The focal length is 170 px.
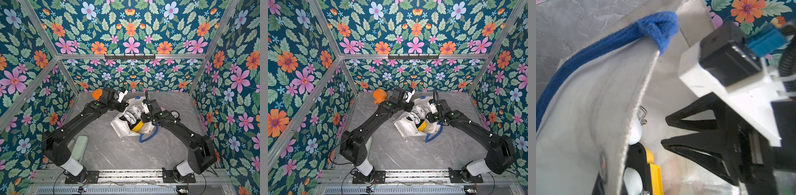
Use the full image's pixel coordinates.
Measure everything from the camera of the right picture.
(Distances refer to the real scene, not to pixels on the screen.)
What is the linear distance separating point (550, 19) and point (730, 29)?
412mm

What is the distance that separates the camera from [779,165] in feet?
0.568

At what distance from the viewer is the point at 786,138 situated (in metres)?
0.166

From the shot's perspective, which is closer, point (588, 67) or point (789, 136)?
point (588, 67)

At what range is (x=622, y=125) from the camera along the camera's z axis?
8.1cm

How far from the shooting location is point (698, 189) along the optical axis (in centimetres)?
28.1

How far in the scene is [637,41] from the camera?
102 millimetres

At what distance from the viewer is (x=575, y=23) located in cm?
37.8

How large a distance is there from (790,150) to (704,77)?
87mm

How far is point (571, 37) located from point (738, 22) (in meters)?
0.561

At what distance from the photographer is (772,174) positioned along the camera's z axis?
16.5cm

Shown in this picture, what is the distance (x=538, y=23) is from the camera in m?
0.329

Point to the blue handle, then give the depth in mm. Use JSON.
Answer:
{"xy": [588, 56], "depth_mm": 113}

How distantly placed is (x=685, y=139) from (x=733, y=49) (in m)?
0.104

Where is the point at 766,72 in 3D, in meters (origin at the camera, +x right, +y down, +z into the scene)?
(0.056, -0.015, 0.125)

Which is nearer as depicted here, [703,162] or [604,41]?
[604,41]

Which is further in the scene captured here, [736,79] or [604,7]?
[604,7]

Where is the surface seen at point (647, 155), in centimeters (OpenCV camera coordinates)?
(-2.7, 7.2, 24.2)
